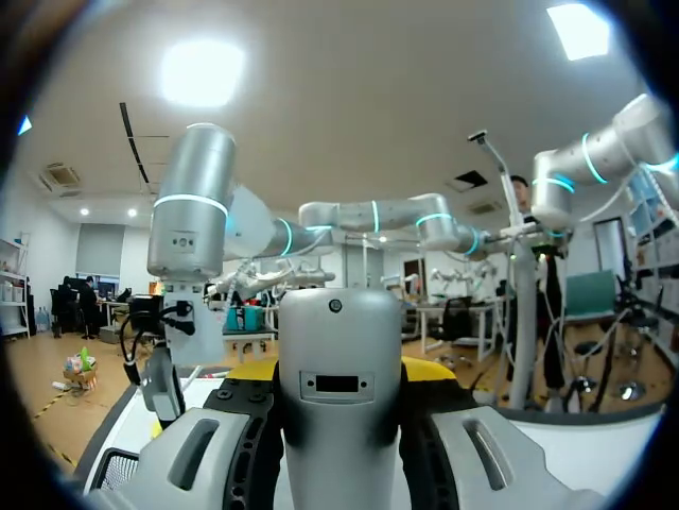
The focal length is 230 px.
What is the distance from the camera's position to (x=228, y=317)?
1.348m

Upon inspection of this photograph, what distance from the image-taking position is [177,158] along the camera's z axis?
185 millimetres

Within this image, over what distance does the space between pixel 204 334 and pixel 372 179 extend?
3231 mm

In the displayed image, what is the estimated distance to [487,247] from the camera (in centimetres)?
83.1

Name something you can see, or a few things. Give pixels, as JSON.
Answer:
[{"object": "probe", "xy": [340, 373]}]

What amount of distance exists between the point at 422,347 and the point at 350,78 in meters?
3.637

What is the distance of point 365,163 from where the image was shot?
2685mm

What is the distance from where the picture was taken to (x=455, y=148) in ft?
7.225

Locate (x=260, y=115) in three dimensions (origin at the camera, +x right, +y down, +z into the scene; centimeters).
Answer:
(-81.4, -142.2, 171.3)

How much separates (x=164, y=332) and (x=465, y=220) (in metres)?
5.297

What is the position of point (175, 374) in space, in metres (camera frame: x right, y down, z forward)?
(-0.172, 0.113, 0.158)

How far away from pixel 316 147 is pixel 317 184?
0.904 metres

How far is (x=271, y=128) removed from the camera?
1.930 meters

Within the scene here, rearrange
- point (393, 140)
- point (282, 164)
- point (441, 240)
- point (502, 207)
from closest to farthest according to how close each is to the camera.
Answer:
point (441, 240) → point (393, 140) → point (282, 164) → point (502, 207)

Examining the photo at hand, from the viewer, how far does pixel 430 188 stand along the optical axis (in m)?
3.296

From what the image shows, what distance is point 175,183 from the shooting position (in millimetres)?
179

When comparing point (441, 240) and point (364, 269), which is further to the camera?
point (364, 269)

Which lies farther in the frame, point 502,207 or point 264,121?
point 502,207
